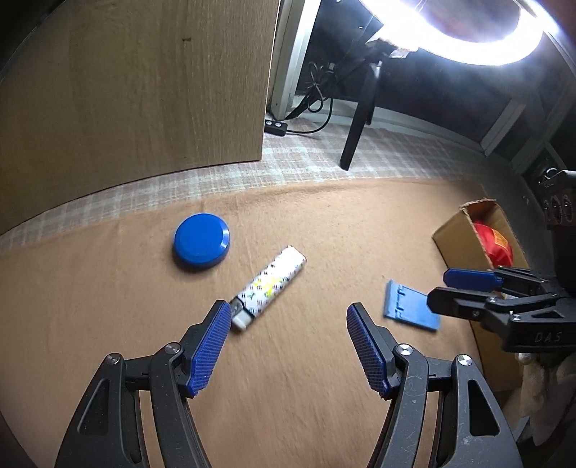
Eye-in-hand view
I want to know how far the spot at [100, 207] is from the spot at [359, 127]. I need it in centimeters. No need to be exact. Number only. 34
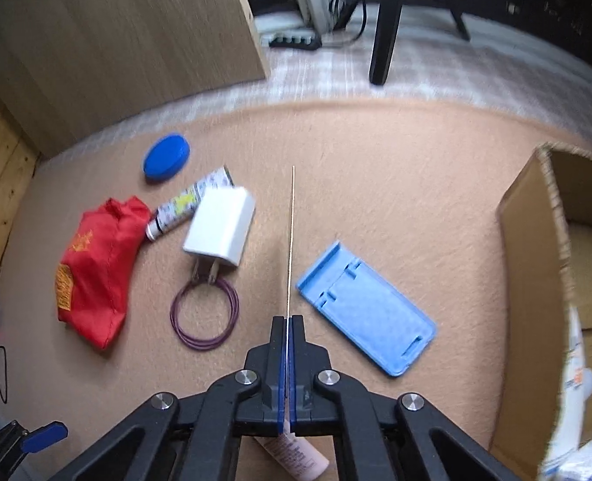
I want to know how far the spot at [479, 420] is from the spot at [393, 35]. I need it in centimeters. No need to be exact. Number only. 29
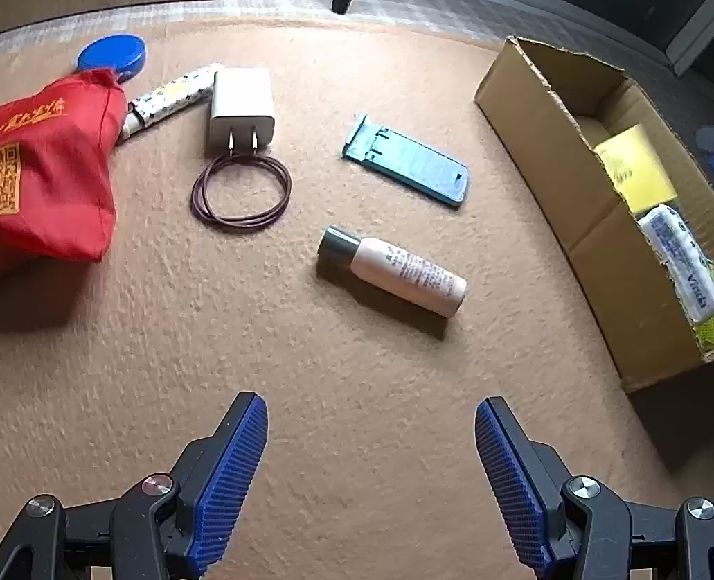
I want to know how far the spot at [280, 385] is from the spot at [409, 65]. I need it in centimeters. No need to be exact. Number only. 27
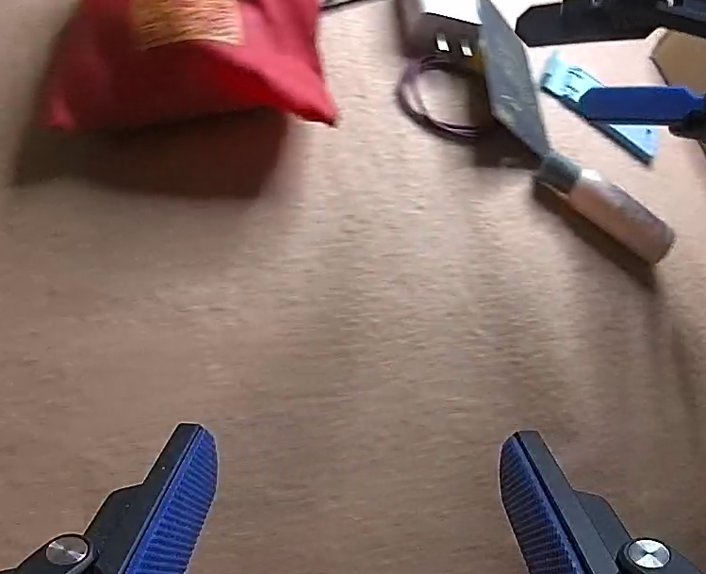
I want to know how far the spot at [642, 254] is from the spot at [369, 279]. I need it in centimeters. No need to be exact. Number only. 13
